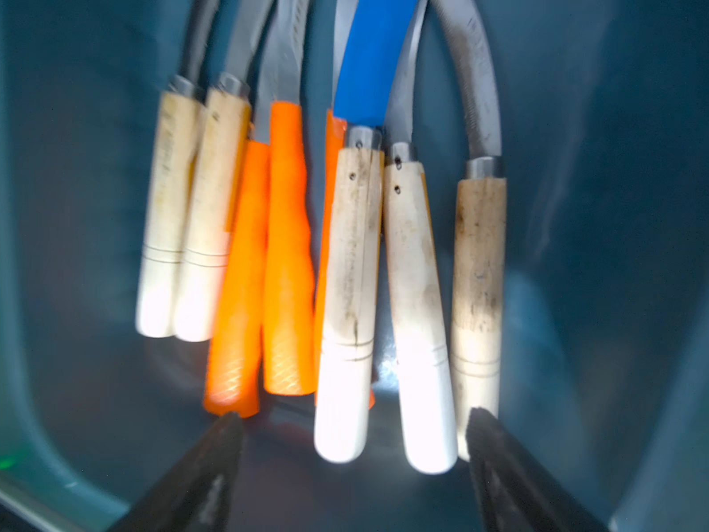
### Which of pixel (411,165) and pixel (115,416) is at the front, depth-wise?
Pixel (411,165)

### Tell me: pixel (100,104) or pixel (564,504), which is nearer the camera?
Pixel (564,504)

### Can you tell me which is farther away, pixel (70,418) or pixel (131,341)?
Pixel (131,341)

